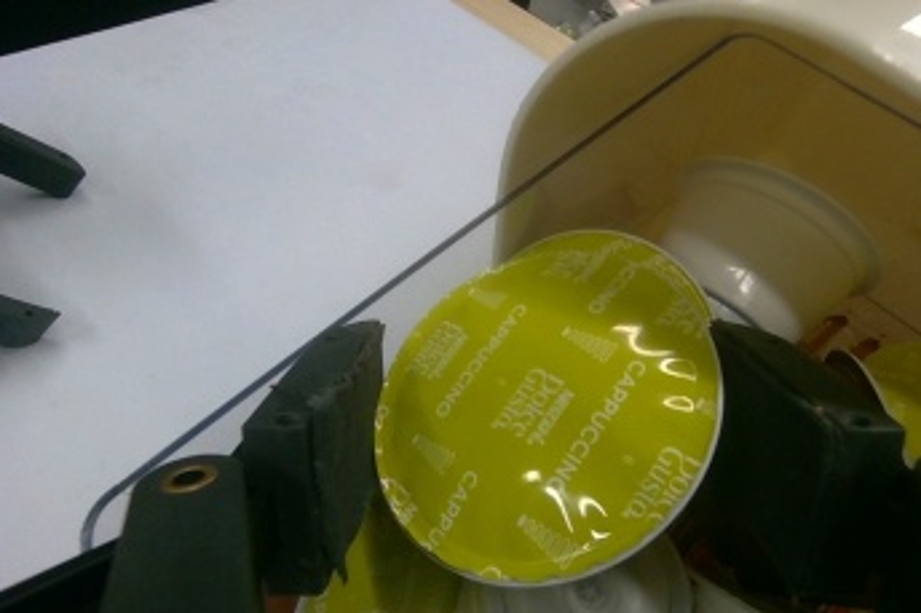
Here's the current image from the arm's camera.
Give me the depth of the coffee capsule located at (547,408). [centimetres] Approx. 8.5 cm
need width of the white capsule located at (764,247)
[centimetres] Approx. 3.0 cm
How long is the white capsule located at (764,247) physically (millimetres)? Approx. 44 mm
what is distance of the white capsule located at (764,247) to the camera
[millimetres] Approx. 126 mm
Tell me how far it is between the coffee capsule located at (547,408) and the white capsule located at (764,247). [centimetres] Approx. 7.2 cm
